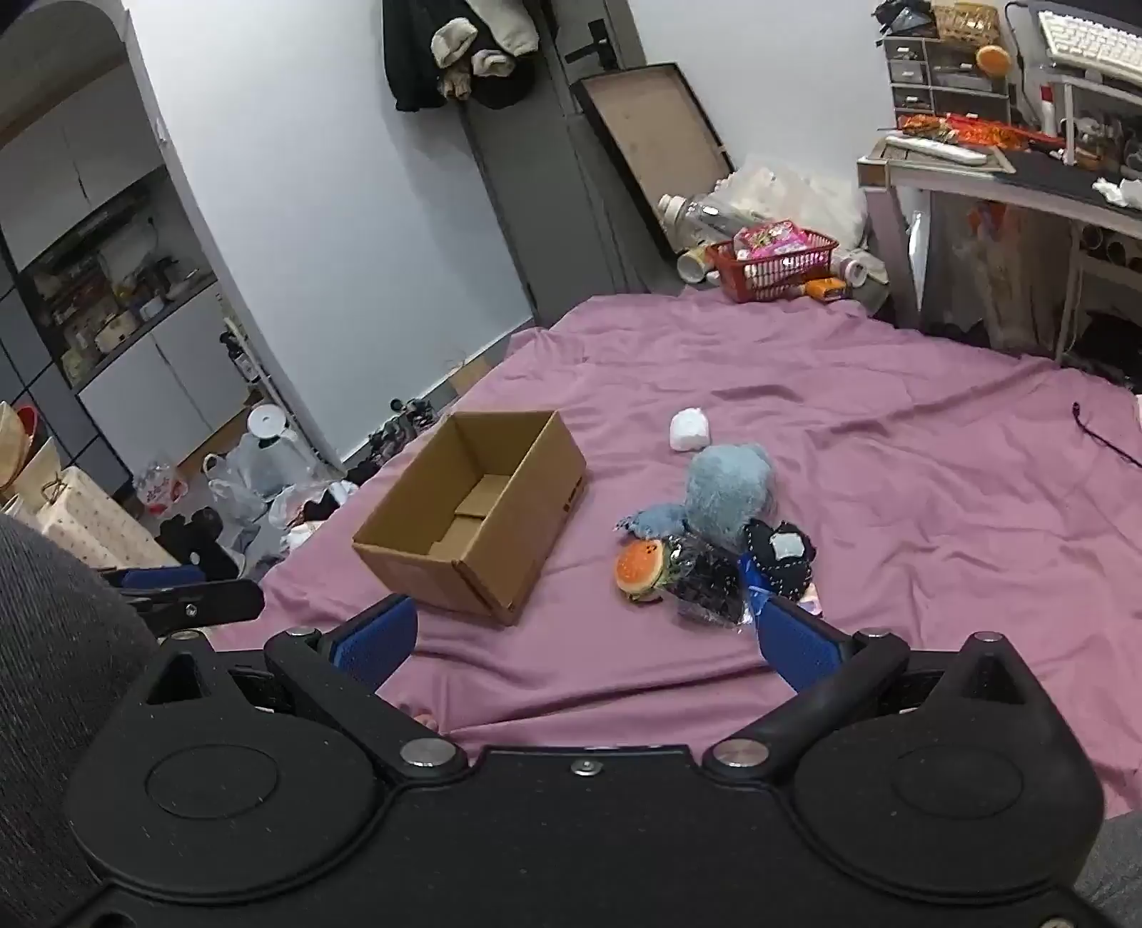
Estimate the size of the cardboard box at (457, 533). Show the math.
Actual size ≈ 22.0 cm
Opposite edges: (423, 603), (518, 412)
Apparent size = √((518 − 423)² + (603 − 412)²) = 213 px
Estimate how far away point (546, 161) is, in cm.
145.5
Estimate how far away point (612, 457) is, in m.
0.600
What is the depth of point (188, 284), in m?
1.961
